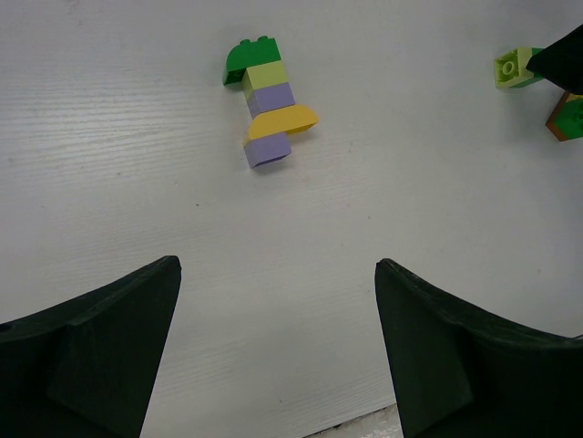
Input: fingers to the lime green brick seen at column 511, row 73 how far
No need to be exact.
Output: 38cm
